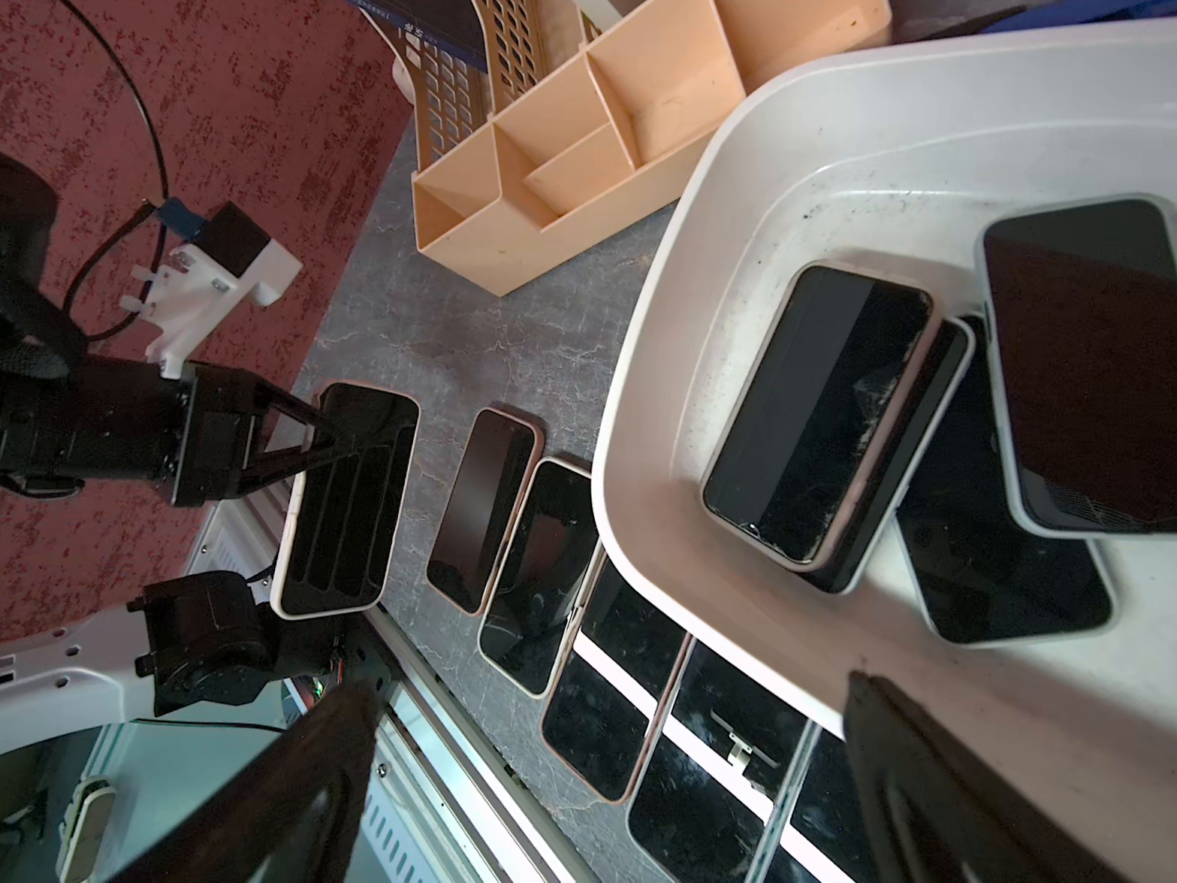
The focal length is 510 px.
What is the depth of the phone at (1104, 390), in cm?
22.9
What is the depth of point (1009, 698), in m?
0.24
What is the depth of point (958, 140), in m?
0.27
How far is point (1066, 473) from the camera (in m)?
0.23
